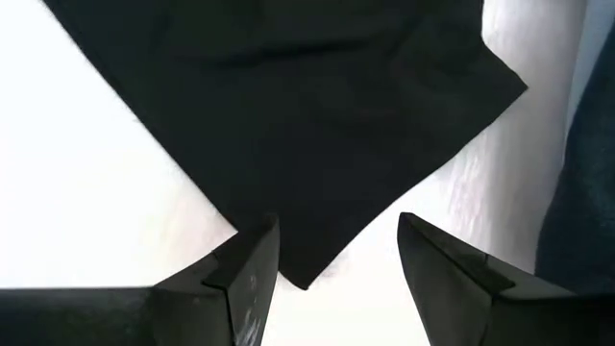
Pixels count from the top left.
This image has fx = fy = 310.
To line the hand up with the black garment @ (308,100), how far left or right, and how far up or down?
1.1 centimetres left; 3.1 centimetres up
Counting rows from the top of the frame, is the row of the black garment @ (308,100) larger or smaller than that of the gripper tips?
smaller
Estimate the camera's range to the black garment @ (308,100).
19.1 centimetres
